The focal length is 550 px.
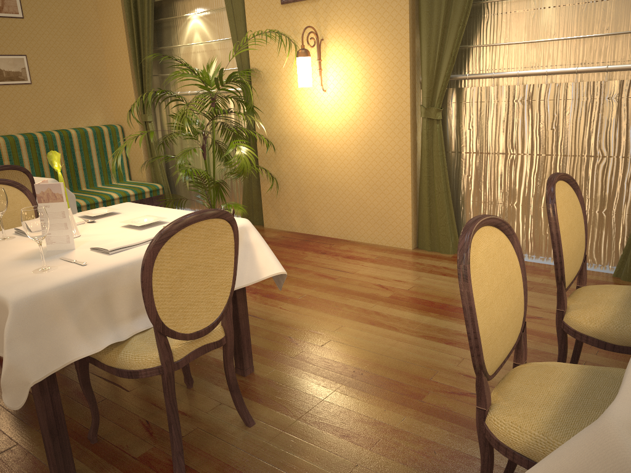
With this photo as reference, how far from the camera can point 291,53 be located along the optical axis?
470 centimetres

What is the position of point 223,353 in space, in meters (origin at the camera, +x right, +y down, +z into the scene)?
(-0.36, 0.46, 2.16)

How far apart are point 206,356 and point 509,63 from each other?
285 cm

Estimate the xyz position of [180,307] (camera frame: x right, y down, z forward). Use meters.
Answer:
(-0.47, 0.25, 1.91)

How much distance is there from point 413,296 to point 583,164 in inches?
57.9

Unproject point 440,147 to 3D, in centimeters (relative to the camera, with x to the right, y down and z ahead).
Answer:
(94, -67, 413)

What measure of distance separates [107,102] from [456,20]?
437 centimetres

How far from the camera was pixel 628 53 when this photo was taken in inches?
134

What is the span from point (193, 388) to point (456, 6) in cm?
302

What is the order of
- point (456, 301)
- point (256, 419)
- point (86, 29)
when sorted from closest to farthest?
point (256, 419), point (456, 301), point (86, 29)

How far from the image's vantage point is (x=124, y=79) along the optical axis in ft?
20.6

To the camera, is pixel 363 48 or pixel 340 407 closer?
pixel 340 407

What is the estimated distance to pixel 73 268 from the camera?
196cm

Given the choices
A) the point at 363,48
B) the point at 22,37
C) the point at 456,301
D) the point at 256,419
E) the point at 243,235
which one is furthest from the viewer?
the point at 22,37

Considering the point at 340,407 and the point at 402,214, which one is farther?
the point at 402,214

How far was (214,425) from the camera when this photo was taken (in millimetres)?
2270

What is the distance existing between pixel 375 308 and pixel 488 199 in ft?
4.65

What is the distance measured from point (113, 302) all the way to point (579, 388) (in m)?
1.54

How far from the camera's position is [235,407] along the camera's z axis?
94.2 inches

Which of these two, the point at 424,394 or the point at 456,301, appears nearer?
the point at 424,394

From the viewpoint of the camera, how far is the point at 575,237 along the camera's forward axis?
2.14m

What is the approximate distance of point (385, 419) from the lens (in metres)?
2.25

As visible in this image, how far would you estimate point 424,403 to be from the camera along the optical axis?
234 cm
